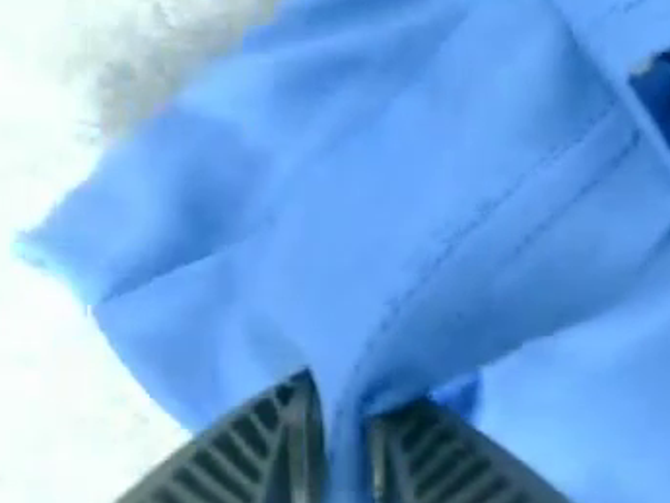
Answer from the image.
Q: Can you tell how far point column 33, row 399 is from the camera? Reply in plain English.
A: The camera is 271 millimeters from point column 33, row 399.
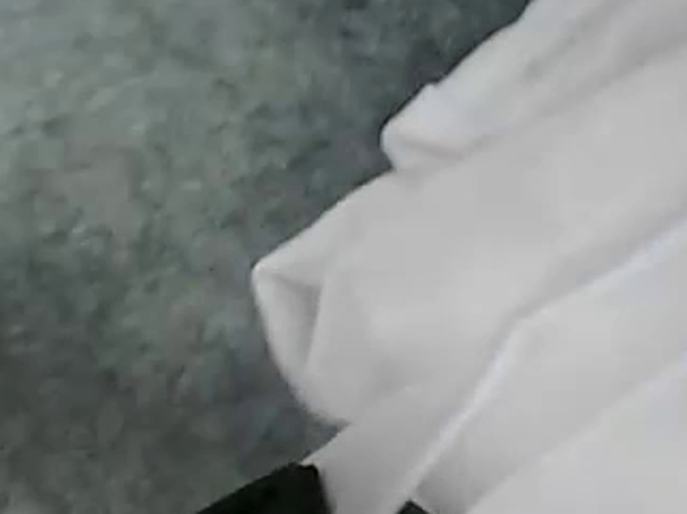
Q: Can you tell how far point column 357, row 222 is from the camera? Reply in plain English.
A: The camera is 132 millimeters from point column 357, row 222.
